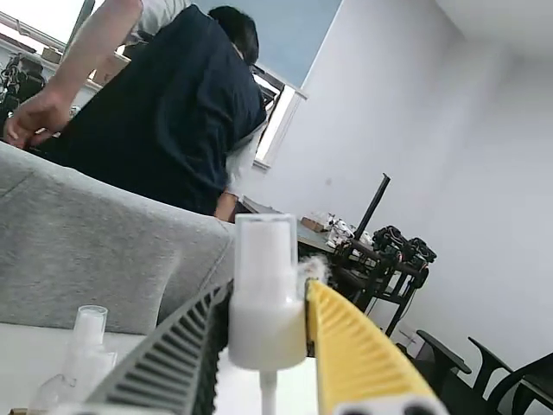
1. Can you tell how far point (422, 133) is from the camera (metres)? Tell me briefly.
Roughly 2.57 m.
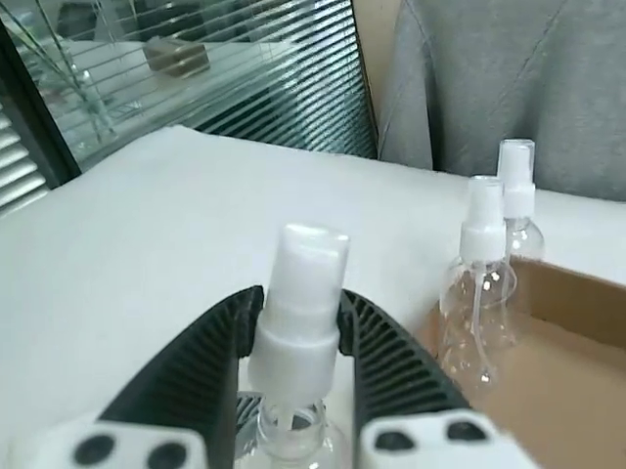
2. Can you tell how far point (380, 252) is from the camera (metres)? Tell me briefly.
Roughly 0.40 m.
